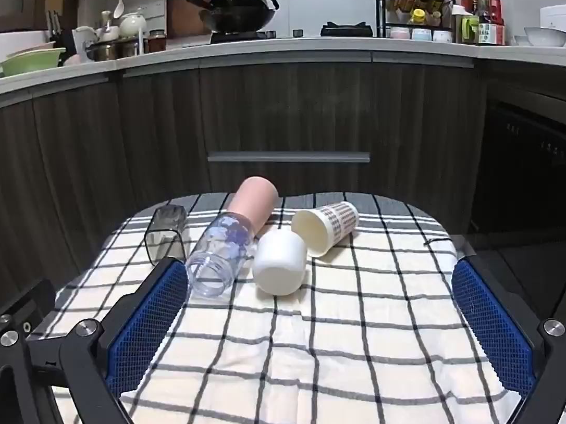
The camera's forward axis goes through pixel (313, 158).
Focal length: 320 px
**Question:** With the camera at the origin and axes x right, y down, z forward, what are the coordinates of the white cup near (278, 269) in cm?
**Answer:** (-4.7, 11.7, 35.8)

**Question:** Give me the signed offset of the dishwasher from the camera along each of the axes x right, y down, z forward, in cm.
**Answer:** (54.7, -4.2, 63.5)

